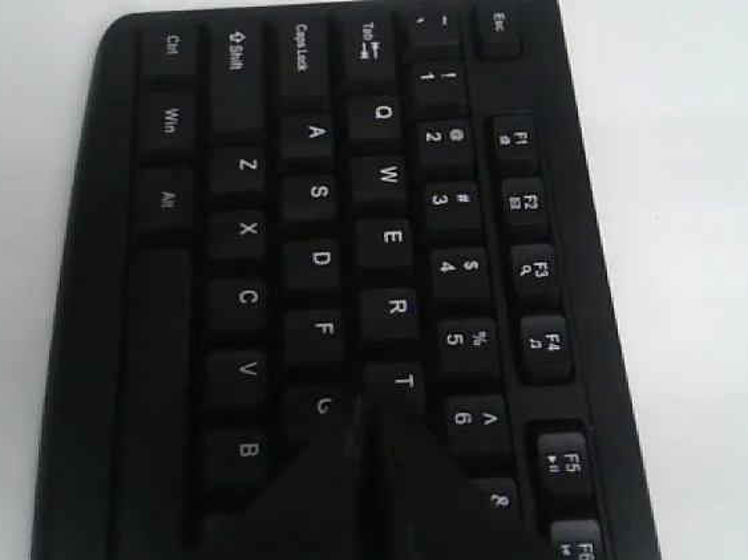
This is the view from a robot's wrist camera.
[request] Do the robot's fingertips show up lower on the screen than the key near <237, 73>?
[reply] yes
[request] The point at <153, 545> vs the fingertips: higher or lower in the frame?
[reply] lower
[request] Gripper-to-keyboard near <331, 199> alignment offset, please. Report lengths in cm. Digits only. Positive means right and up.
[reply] [-0.9, +3.6]
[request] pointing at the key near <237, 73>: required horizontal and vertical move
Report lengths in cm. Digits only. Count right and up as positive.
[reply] [-3.5, +6.6]
